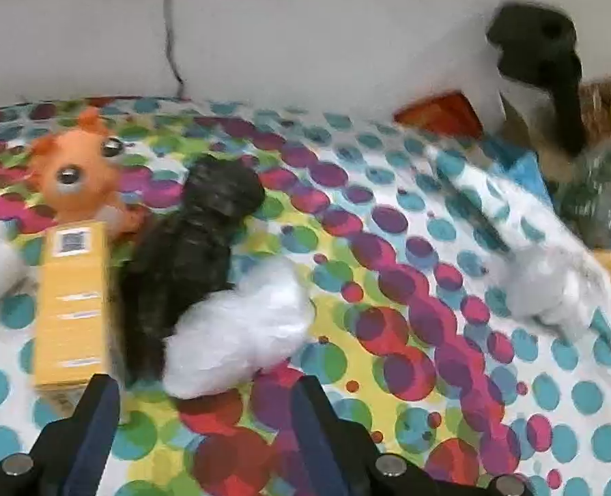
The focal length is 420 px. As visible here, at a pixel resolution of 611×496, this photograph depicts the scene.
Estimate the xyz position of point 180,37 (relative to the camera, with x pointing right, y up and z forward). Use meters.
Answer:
(-0.099, 0.185, 0.321)

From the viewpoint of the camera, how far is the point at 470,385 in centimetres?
21.5

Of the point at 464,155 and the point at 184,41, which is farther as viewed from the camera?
the point at 464,155

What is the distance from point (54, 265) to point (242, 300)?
0.281 feet

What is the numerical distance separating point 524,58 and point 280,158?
244mm

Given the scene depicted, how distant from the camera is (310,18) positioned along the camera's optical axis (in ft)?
1.05

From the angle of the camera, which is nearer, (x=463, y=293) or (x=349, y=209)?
(x=463, y=293)

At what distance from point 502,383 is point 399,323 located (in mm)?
75

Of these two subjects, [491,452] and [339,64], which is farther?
[339,64]

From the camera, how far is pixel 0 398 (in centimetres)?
15.7

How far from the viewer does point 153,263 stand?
19.0cm

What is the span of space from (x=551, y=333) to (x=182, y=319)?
0.797ft

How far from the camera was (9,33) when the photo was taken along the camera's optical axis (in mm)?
282

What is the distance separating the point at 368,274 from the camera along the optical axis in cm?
25.7

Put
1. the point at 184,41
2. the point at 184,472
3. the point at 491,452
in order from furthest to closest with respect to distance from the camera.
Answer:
1. the point at 184,41
2. the point at 491,452
3. the point at 184,472

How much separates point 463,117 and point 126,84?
0.33 metres

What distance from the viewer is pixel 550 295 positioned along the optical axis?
9.16 inches

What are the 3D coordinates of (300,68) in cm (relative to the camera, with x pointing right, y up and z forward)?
(0.2, 16.1, 35.5)

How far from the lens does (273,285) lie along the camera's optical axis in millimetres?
193

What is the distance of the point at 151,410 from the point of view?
0.17 meters

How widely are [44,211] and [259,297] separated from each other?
17.2cm

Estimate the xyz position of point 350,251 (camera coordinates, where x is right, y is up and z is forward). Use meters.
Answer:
(0.029, -0.002, 0.266)

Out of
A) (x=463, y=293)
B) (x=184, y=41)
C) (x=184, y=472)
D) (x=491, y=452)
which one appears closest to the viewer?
(x=184, y=472)
